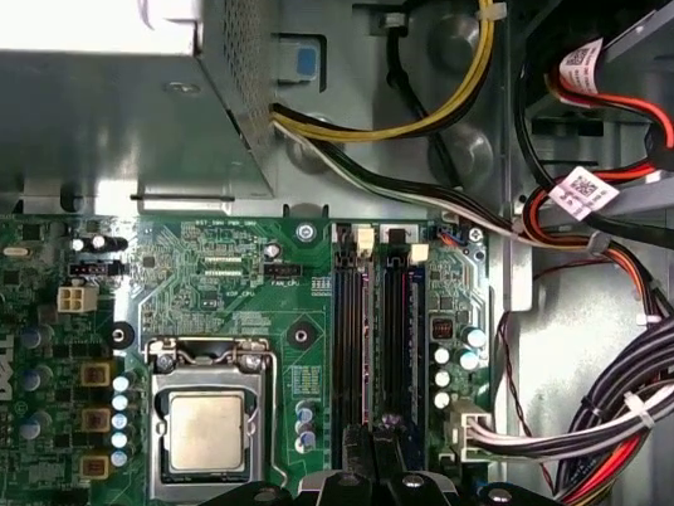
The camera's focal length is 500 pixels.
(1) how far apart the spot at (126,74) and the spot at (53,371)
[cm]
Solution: They're about 17.1 cm apart.
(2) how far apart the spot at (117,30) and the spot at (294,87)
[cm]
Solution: They're about 16.2 cm apart.
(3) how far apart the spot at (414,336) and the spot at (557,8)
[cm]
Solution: They're about 14.1 cm apart.
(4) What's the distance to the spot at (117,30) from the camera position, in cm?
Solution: It's 6.9 cm away.
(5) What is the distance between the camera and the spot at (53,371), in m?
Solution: Depth: 0.204 m.
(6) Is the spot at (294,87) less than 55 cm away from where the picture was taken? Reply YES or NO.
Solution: YES
